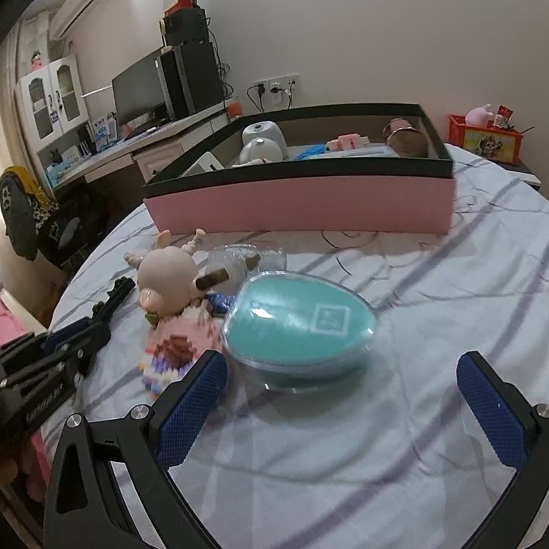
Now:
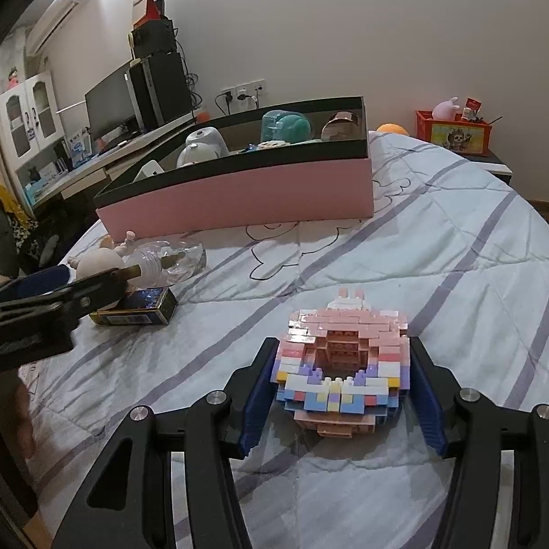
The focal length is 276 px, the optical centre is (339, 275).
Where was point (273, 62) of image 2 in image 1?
[308, 57]
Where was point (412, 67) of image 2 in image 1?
[446, 70]
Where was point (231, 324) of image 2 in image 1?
hidden
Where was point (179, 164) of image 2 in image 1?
[243, 160]
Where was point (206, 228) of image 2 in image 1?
[276, 230]
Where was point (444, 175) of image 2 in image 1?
[504, 195]
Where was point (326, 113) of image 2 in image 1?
[383, 118]
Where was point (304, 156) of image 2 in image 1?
[394, 170]
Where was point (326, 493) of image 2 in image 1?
[440, 492]
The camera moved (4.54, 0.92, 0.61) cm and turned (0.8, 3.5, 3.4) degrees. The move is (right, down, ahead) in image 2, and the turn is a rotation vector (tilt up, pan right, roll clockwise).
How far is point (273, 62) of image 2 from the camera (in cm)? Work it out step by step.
In image 1: (308, 57)
Lens distortion: too large to triangulate
Depth ~ 101.5 cm
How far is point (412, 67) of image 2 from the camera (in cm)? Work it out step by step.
In image 1: (446, 70)
Lens distortion: too large to triangulate
Depth ~ 99.7 cm
